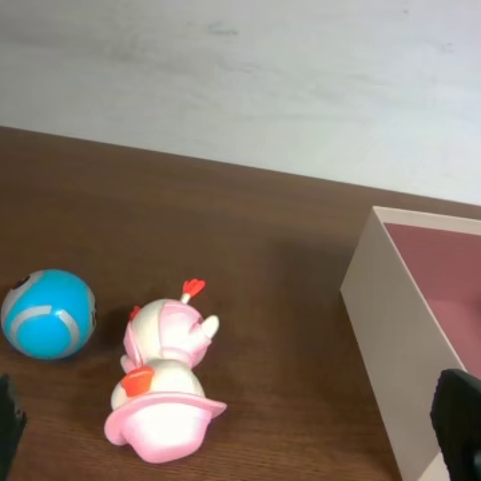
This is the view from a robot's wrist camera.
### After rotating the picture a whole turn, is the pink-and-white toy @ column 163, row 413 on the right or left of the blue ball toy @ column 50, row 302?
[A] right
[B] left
[A]

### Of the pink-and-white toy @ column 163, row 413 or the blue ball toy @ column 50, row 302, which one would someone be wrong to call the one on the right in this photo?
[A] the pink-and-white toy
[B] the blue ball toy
[B]

